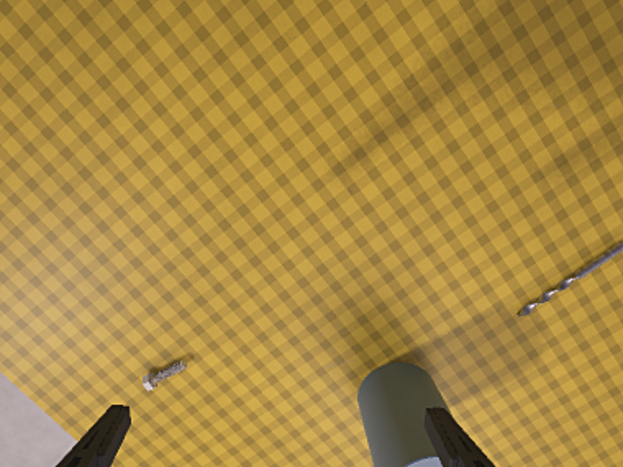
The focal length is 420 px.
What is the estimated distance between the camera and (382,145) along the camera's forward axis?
0.756 ft

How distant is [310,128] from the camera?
225mm

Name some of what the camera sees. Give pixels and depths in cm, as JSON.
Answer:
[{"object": "bolt", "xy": [161, 376], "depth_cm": 25.7}, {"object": "cylinder", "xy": [409, 453], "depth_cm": 20.8}]

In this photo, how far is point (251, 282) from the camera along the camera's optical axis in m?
0.250

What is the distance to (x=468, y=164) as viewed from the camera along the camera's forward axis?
23.7 centimetres

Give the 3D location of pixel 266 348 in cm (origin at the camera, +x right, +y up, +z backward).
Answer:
(-3.0, -7.2, -26.4)

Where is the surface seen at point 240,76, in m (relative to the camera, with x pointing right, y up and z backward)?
(-0.038, 0.083, -0.214)

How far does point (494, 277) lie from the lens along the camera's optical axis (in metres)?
0.259

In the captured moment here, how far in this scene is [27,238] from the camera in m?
0.232

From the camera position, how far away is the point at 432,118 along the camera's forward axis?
0.228m

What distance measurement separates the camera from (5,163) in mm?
218
